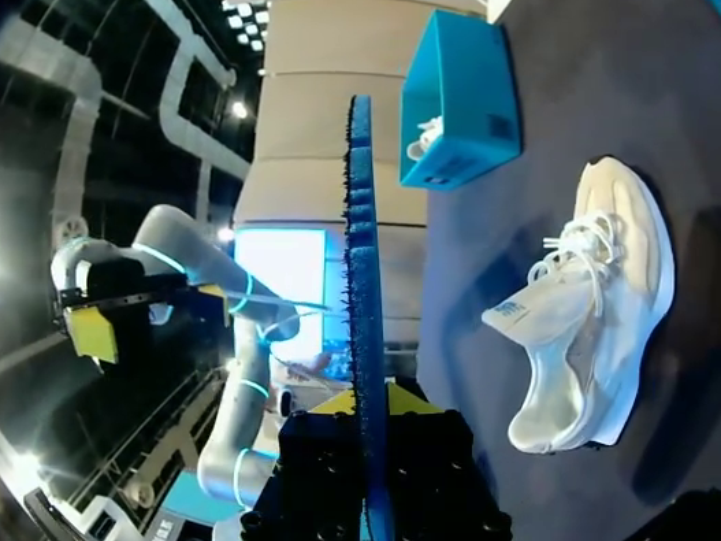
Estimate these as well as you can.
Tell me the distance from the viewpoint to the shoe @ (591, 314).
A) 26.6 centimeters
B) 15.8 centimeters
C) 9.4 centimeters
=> B) 15.8 centimeters
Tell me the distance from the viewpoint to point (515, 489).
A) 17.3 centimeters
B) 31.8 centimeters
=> B) 31.8 centimeters
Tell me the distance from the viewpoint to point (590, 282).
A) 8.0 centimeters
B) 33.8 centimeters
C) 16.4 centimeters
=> C) 16.4 centimeters
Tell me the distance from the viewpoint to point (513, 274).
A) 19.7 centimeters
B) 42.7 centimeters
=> B) 42.7 centimeters
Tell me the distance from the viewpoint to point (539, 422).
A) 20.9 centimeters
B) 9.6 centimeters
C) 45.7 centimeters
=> A) 20.9 centimeters
